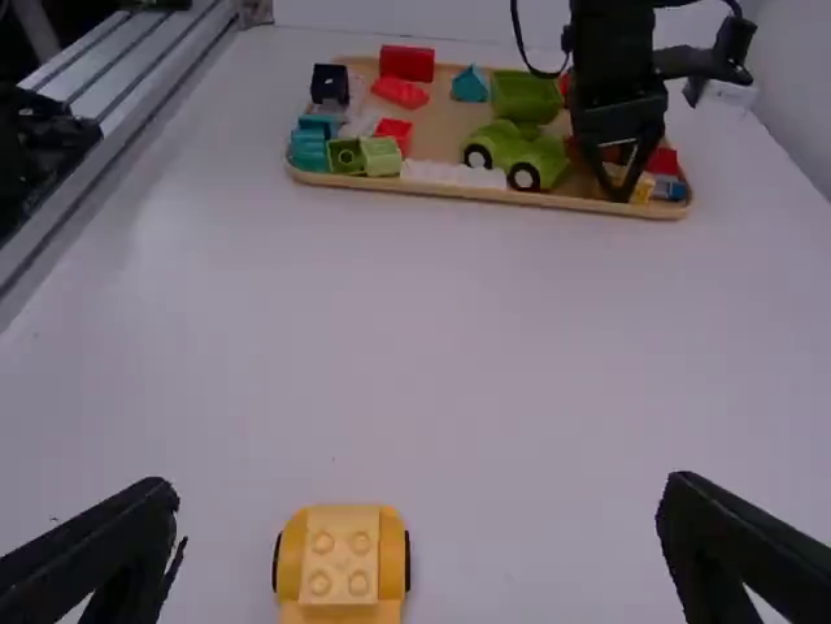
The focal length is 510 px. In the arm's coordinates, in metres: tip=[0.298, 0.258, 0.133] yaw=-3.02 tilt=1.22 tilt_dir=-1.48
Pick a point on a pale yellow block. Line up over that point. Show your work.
Pale yellow block: pixel (342, 533)
Spot straight below the gripper: below the picture
Offset right in the picture ≈ -0.023 m
Offset up in the picture ≈ 0.044 m
Picture right, in the arm's axes = (cos(yaw), sin(yaw)) = (cos(-3.02), sin(-3.02)) = (-0.993, -0.121)
Picture up, in the arm's axes = (-sin(yaw), cos(yaw)) = (0.121, -0.993)
Move = offset right * picture right + offset up * picture up = -0.023 * (-0.993, -0.121) + 0.044 * (0.121, -0.993) = (0.028, -0.041) m
Goal = tip + move = (0.298, 0.258) + (0.028, -0.041) = (0.326, 0.217) m
Length of the move = sqrt(0.028^2 + (-0.041)^2) = 0.050 m
Lined up before the move (within 0.02 m)? 0.050 >= 0.02, so no
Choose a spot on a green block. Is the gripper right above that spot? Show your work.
Green block: pixel (382, 155)
Spot straight below the gripper: below the picture
Offset right in the picture ≈ -0.021 m
Offset up in the picture ≈ 0.375 m
Picture right, in the arm's axes = (cos(yaw), sin(yaw)) = (cos(-3.02), sin(-3.02)) = (-0.993, -0.121)
Picture up, in the arm's axes = (-sin(yaw), cos(yaw)) = (0.121, -0.993)
Move = offset right * picture right + offset up * picture up = -0.021 * (-0.993, -0.121) + 0.375 * (0.121, -0.993) = (0.066, -0.370) m
Goal = tip + move = (0.298, 0.258) + (0.066, -0.370) = (0.364, -0.112) m
Length of the move = sqrt(0.066^2 + (-0.370)^2) = 0.376 m
Lined up (within 0.02 m)? 0.376 >= 0.02, so no
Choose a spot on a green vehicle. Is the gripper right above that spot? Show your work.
Green vehicle: pixel (512, 143)
Spot straight below the gripper: below the picture
Offset right in the picture ≈ 0.098 m
Offset up in the picture ≈ 0.402 m
Picture right, in the arm's axes = (cos(yaw), sin(yaw)) = (cos(-3.02), sin(-3.02)) = (-0.993, -0.121)
Picture up, in the arm's axes = (-sin(yaw), cos(yaw)) = (0.121, -0.993)
Move = offset right * picture right + offset up * picture up = 0.098 * (-0.993, -0.121) + 0.402 * (0.121, -0.993) = (-0.049, -0.411) m
Goal = tip + move = (0.298, 0.258) + (-0.049, -0.411) = (0.249, -0.153) m
Length of the move = sqrt((-0.049)^2 + (-0.411)^2) = 0.414 m
Lined up (within 0.02 m)? 0.414 >= 0.02, so no
